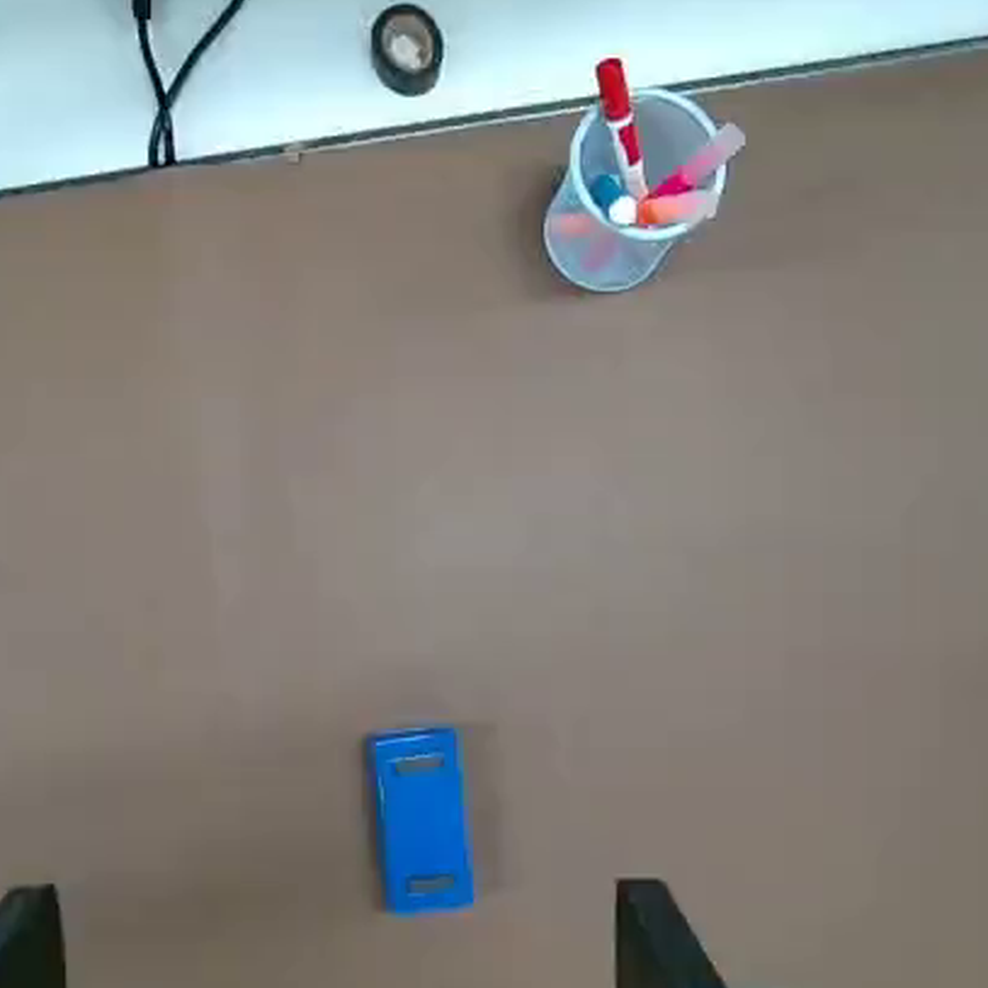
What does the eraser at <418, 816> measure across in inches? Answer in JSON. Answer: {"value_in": 2.3}
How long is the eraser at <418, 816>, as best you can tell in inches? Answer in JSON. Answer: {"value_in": 4.4}
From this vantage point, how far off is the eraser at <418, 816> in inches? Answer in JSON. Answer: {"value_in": 22.4}
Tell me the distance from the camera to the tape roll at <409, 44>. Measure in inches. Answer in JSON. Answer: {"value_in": 25.0}
